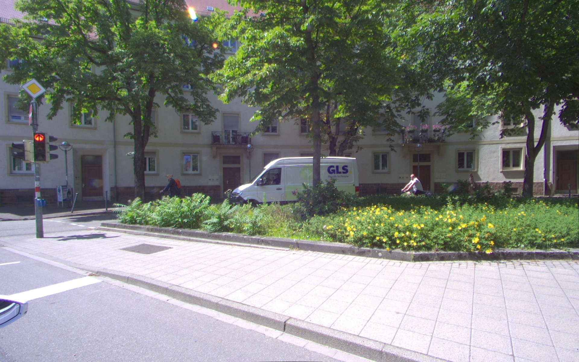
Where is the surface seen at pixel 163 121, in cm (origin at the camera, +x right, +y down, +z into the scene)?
(-930, -461, 2177)

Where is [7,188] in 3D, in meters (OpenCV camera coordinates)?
(-16.87, 0.13, 17.68)

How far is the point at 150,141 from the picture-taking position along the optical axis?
21.4 metres

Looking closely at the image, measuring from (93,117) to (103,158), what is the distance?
271 cm

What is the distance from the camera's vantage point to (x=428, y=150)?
2353 cm

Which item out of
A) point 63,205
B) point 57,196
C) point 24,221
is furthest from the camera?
point 57,196

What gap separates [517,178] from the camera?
21775mm

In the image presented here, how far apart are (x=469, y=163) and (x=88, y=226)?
82.3 feet

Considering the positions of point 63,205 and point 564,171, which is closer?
point 63,205

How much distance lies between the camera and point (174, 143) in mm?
22068

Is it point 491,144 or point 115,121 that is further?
point 491,144

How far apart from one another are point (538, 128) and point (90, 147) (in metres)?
31.3

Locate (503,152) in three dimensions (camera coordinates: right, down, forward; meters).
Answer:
(15.96, -2.42, 22.15)

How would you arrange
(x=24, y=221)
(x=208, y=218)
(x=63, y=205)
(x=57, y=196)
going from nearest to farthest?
(x=208, y=218) < (x=24, y=221) < (x=63, y=205) < (x=57, y=196)

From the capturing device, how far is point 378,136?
2410 centimetres

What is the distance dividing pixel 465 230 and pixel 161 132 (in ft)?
69.8

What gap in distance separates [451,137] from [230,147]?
17158 millimetres

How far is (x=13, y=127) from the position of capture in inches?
701

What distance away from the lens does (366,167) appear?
24273mm

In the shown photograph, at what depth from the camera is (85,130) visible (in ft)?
64.6

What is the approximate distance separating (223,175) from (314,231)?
17961mm

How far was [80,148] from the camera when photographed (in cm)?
1968

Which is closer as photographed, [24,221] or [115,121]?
[24,221]
